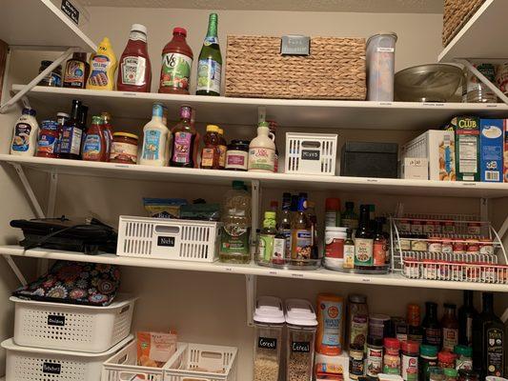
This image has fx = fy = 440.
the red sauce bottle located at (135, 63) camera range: 155 centimeters.
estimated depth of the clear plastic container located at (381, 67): 149 centimeters.
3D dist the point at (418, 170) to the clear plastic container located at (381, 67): 37 centimeters.
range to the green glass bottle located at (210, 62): 153 centimeters.
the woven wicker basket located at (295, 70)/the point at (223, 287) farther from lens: The point at (223, 287).
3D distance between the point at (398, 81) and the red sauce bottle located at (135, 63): 94 centimeters.
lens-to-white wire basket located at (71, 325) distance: 151 centimeters.
